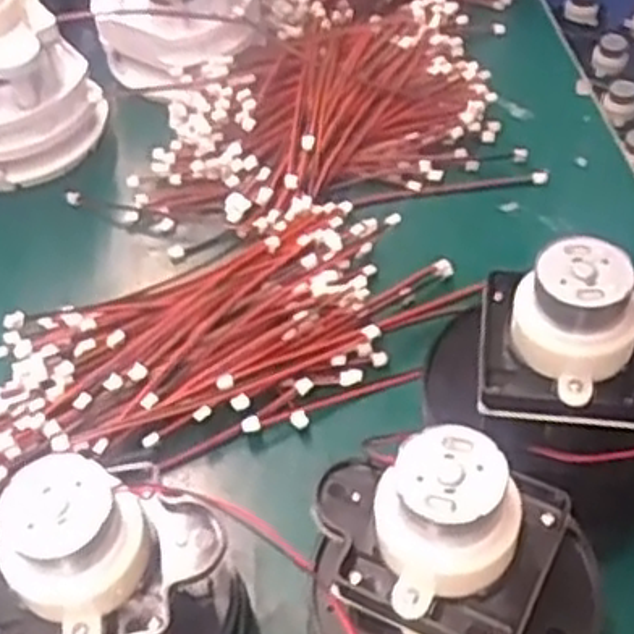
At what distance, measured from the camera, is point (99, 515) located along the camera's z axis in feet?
0.69

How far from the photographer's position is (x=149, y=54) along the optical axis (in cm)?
42.1

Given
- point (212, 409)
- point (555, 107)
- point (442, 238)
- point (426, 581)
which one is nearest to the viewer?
point (426, 581)

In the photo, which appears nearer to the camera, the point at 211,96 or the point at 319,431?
the point at 319,431

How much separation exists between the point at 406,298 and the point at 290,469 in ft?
0.24

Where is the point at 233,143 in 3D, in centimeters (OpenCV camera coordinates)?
(-3.2, -6.6, 38.1)

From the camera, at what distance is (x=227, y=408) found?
315 millimetres

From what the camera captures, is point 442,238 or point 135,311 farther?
point 442,238

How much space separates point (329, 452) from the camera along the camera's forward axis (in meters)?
0.32

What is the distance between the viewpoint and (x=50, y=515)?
8.31 inches

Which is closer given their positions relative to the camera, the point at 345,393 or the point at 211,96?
the point at 345,393

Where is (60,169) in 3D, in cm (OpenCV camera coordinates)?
(-10.2, -5.9, 39.9)

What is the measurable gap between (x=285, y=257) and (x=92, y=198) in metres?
0.09

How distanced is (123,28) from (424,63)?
127 millimetres

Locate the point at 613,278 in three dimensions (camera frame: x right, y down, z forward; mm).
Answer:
(71, -9, 239)

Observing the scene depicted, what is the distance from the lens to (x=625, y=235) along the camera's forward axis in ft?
1.22

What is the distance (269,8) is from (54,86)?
0.357ft

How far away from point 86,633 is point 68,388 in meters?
0.11

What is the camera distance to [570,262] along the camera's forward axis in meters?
0.24

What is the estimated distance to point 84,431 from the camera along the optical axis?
1.004ft

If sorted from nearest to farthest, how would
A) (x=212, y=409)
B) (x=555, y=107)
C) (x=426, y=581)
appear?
1. (x=426, y=581)
2. (x=212, y=409)
3. (x=555, y=107)

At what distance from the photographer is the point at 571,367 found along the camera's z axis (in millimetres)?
245

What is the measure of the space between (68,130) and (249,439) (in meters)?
0.15
